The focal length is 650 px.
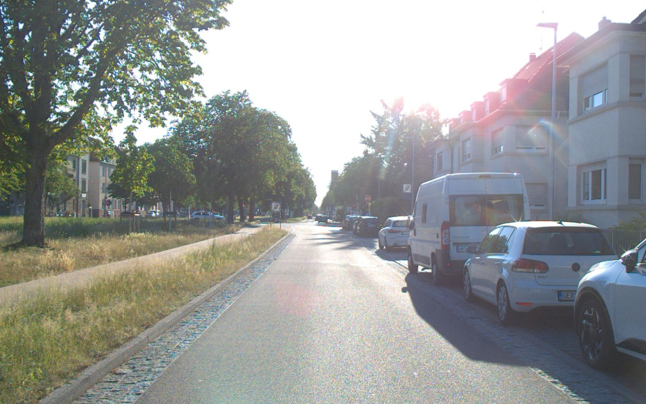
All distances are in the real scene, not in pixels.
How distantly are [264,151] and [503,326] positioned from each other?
52076mm

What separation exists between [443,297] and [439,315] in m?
2.50

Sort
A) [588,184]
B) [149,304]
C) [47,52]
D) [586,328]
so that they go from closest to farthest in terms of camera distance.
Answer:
[586,328]
[149,304]
[47,52]
[588,184]

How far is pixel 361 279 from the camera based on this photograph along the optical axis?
15200 millimetres

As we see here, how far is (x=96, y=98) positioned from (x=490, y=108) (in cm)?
2936

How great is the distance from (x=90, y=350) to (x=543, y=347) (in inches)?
200

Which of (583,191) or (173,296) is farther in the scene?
(583,191)

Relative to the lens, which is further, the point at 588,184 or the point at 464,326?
the point at 588,184

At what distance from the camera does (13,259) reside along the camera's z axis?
14251mm

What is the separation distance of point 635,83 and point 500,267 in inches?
528

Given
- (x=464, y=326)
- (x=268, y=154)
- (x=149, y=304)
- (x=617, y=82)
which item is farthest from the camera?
(x=268, y=154)

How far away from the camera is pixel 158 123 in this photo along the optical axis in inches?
800

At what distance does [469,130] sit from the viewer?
4123cm

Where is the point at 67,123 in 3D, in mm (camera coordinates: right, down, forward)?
(-7221, -2122, 18458)

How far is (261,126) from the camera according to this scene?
5937 cm

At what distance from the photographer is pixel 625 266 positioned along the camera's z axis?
20.4ft

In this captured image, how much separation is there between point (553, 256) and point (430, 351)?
9.41ft

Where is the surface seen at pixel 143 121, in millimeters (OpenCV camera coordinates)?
(-5727, -2466, 20829)

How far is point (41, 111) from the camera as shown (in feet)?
57.6

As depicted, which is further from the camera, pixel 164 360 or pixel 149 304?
pixel 149 304

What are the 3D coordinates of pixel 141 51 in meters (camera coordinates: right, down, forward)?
(-4.64, -3.67, 16.65)

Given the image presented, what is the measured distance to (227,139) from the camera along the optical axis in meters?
54.6

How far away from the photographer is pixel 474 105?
152ft
